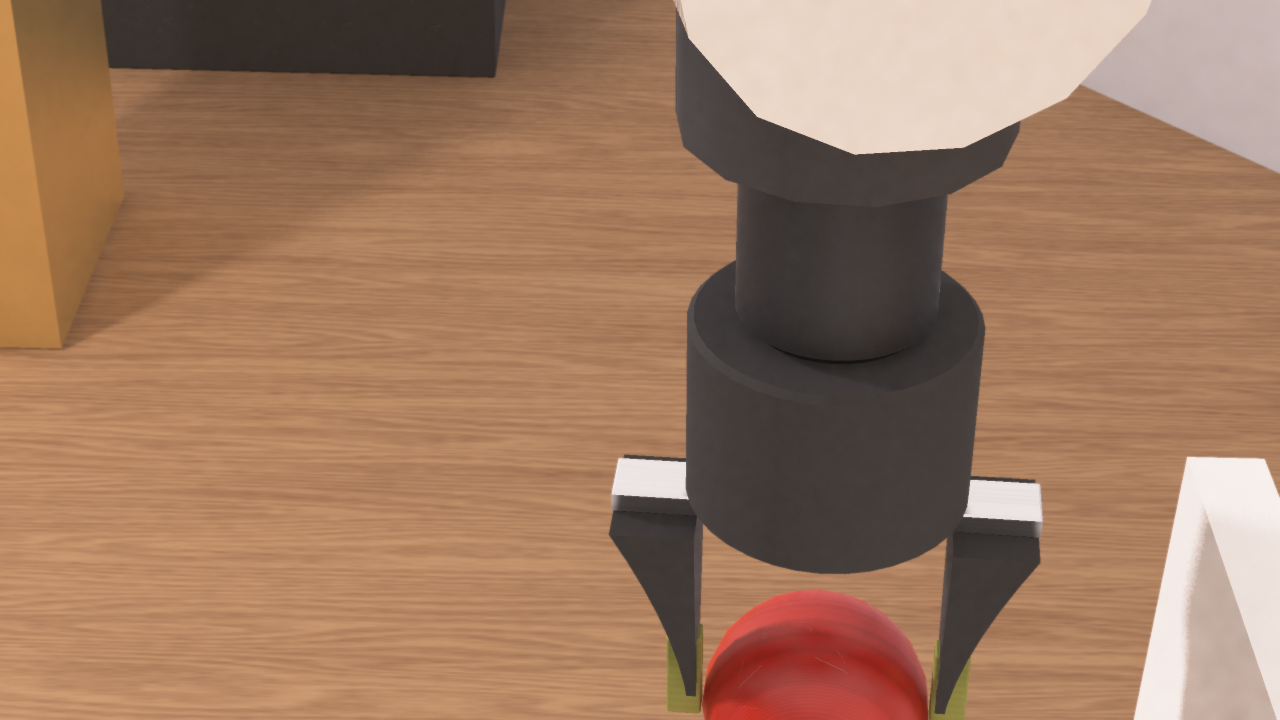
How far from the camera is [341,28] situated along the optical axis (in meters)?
3.329

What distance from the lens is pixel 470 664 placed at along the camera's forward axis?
7.407 ft

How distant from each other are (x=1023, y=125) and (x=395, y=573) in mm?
1373

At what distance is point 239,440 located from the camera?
257.3 cm

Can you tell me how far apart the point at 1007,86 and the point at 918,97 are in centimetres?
1.8

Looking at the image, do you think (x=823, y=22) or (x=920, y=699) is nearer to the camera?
(x=823, y=22)

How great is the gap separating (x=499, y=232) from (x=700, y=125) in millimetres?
2530

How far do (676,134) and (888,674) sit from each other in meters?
2.699

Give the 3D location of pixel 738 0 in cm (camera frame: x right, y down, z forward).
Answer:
(1.8, -6.7, 40.8)

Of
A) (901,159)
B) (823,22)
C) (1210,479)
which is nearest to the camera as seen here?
(823,22)

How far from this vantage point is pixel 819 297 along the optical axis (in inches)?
19.20

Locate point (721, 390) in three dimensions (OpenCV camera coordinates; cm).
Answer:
(1.9, 0.7, 50.3)

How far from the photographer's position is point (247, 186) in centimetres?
307.6

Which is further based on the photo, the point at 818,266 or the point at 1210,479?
the point at 1210,479

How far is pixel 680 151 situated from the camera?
3.194 metres

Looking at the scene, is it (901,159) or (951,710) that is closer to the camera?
(901,159)

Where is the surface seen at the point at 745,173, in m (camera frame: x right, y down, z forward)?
(0.022, -0.039, 0.463)

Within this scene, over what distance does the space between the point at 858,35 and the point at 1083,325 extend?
2.470m

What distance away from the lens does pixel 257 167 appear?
10.245ft

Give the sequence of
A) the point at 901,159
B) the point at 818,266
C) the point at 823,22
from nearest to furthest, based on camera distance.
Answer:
the point at 823,22 < the point at 901,159 < the point at 818,266

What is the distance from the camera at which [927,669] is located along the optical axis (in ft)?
7.444

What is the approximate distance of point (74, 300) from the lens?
2.776 meters

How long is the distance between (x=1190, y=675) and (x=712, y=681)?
124 millimetres
